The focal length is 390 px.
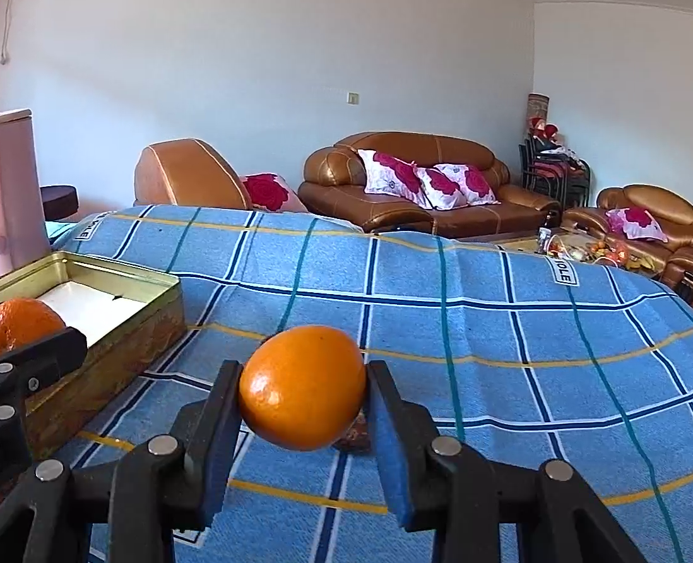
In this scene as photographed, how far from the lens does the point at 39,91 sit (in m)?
1.603

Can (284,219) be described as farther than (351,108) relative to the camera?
No

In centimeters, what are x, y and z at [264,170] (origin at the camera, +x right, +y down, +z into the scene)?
(-57.3, -79.6, 264.1)

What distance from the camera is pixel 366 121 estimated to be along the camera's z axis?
9.527 feet

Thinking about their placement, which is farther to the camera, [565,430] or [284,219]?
[284,219]

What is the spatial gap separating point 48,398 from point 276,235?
31.4 cm

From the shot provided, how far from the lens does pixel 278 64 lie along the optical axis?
93.73 inches

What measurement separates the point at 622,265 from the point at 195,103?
2648 mm

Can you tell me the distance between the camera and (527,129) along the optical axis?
12.806 ft

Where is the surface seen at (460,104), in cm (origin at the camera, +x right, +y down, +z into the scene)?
(112.6, -166.5, 332.0)

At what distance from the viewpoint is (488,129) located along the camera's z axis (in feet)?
11.867

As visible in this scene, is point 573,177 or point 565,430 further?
point 573,177

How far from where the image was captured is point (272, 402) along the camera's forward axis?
9.6cm

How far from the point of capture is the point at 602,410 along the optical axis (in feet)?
0.859

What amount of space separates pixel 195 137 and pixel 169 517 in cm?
263.0

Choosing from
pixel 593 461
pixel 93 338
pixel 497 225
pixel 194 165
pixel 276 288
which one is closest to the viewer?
pixel 593 461

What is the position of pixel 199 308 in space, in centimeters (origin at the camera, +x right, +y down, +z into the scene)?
(-14.7, 2.8, 36.9)

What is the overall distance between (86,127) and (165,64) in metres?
0.648

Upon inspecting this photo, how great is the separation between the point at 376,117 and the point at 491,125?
1.476m

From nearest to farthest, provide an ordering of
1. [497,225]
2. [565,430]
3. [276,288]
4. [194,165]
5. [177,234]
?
[565,430] → [276,288] → [177,234] → [194,165] → [497,225]

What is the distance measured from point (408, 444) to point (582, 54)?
474.7 centimetres

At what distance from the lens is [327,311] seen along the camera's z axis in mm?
386

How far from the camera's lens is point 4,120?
30.2 centimetres
